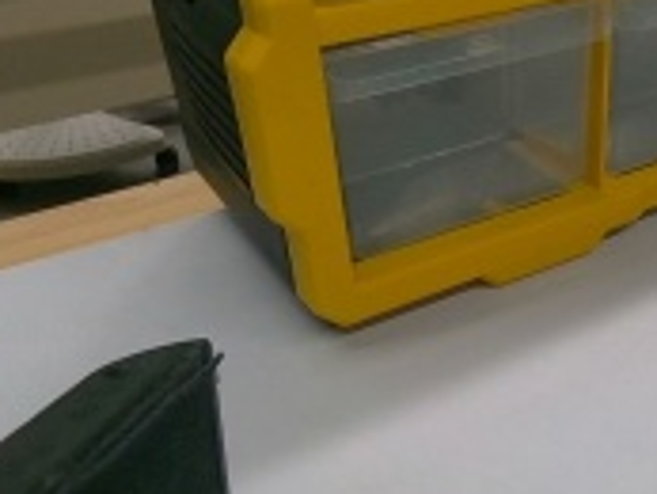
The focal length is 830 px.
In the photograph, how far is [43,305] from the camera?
1.202 feet

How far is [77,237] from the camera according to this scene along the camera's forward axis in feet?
1.509

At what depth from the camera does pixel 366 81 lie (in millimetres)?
272

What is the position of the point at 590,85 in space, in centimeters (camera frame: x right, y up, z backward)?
(10.4, 6.5, -32.2)

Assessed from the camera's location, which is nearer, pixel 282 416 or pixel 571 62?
pixel 282 416

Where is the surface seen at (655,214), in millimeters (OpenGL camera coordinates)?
(152, 16, -367)

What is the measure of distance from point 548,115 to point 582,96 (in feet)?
0.055

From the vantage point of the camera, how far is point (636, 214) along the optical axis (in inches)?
13.82

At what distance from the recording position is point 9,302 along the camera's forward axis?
374 millimetres

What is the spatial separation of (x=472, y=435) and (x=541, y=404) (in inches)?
1.05

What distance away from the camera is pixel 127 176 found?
140.2 centimetres

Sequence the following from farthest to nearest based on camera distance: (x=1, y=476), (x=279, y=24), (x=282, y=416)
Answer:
(x=282, y=416), (x=279, y=24), (x=1, y=476)

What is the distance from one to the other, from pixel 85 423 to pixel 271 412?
0.215m

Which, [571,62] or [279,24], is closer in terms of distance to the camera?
[279,24]

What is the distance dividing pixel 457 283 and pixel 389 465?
9.2 cm

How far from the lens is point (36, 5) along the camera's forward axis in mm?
1307

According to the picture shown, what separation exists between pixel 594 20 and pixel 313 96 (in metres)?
0.114

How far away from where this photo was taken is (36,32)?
4.329 feet

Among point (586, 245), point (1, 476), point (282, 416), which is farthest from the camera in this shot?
point (586, 245)

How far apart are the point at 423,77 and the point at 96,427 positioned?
22.3 centimetres

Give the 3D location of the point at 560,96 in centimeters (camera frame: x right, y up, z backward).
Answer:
(9.2, 6.0, -32.1)

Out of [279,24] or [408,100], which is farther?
[408,100]

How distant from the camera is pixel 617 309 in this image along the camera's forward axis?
1.008 ft
